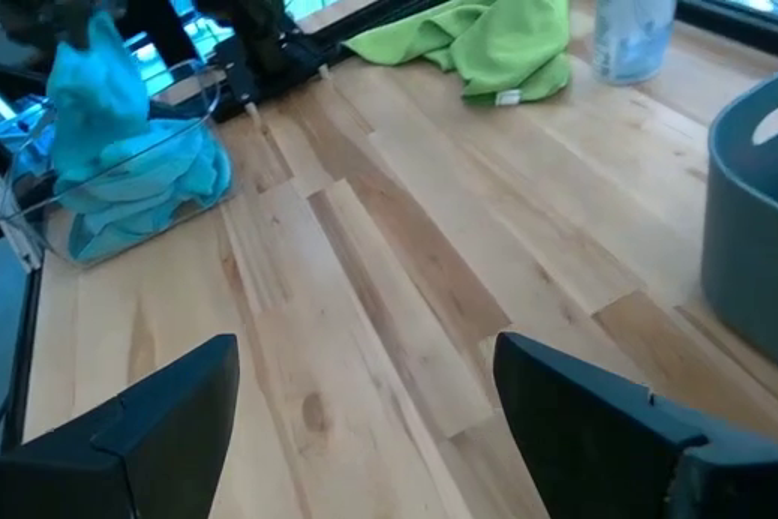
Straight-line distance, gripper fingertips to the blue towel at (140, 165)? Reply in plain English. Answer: I estimate 43.8 cm.
